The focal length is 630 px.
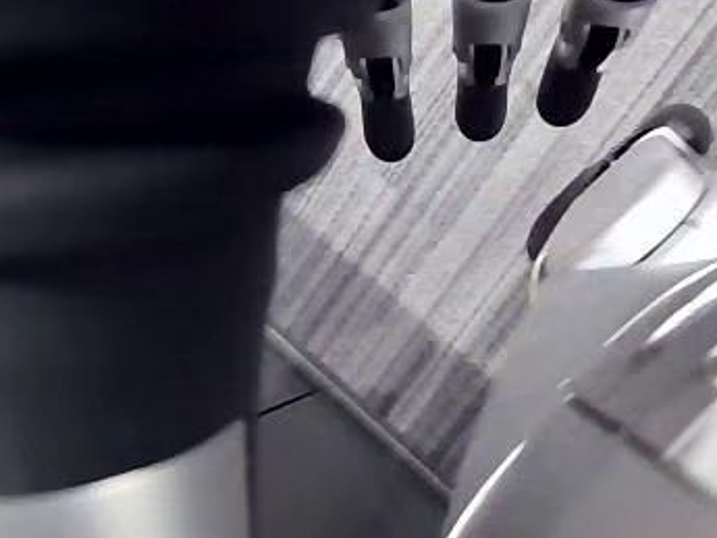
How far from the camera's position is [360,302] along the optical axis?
0.66 meters

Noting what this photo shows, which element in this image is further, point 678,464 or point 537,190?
point 537,190

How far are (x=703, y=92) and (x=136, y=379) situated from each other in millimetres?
591

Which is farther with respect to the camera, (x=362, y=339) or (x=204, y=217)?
(x=362, y=339)

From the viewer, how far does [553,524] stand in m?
0.14

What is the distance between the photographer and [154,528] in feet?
0.25

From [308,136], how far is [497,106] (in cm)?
13.0

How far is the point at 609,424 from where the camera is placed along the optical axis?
0.15 metres

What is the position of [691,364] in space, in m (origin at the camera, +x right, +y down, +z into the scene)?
(0.079, 0.023, 0.143)

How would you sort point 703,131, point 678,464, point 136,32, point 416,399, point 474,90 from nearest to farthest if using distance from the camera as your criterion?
1. point 136,32
2. point 678,464
3. point 474,90
4. point 703,131
5. point 416,399

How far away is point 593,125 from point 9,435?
57.9 centimetres

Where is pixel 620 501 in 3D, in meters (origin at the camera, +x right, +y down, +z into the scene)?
(0.058, 0.052, 0.135)

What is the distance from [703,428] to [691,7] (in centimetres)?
53.2

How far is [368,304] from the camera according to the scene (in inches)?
25.90

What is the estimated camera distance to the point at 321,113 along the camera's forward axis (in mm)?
67

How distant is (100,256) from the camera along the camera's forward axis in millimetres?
60

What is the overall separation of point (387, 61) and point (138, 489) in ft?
0.35

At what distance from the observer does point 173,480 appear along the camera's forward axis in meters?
0.08

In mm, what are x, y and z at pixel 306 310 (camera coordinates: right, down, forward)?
(-55, 45, 686)

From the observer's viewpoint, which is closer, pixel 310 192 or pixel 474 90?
pixel 474 90

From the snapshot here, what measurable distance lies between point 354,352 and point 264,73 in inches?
24.32

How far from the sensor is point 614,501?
13.6 cm

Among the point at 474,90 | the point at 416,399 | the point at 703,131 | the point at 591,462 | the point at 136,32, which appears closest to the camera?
the point at 136,32
